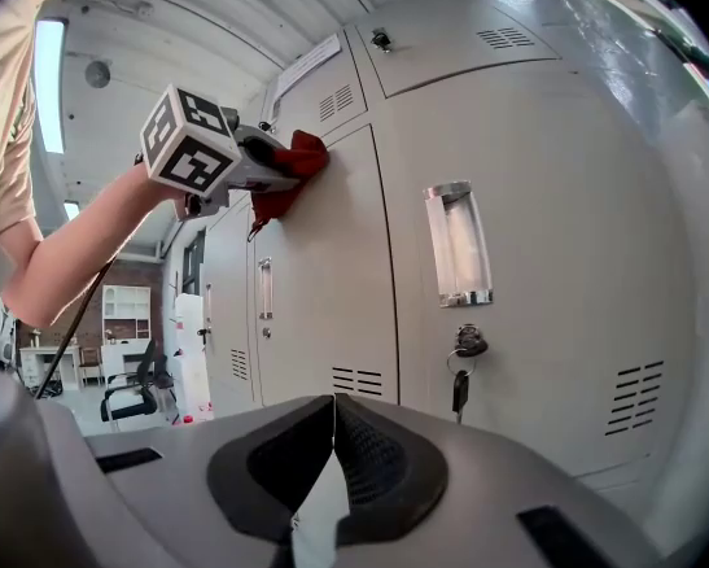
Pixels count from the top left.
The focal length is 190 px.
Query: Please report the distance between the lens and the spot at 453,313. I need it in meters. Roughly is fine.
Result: approx. 0.15 metres
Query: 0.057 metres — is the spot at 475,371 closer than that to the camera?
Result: no
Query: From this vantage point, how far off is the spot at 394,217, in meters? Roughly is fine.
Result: approx. 0.20 metres
